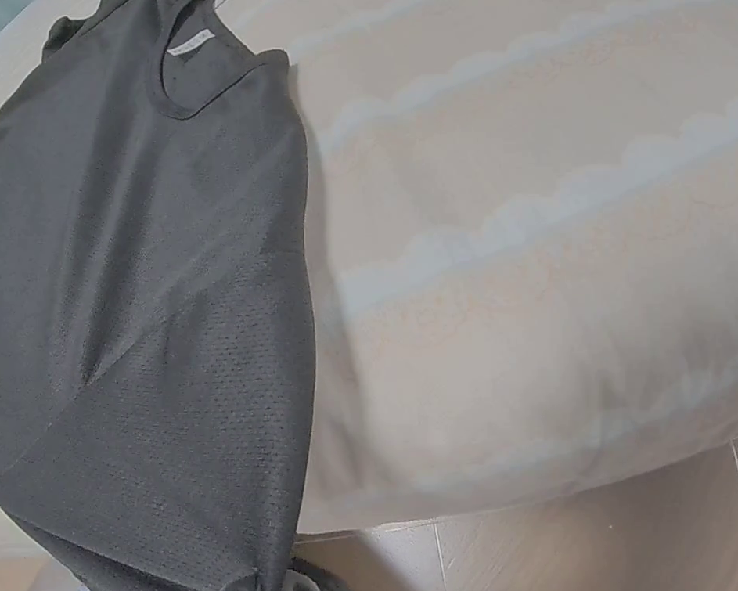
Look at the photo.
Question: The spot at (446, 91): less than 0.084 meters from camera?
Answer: no

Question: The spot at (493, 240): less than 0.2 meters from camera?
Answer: yes

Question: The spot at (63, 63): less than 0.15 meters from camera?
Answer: no

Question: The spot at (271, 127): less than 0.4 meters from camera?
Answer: yes

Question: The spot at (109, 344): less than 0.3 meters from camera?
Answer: yes

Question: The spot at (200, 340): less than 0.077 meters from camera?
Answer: no

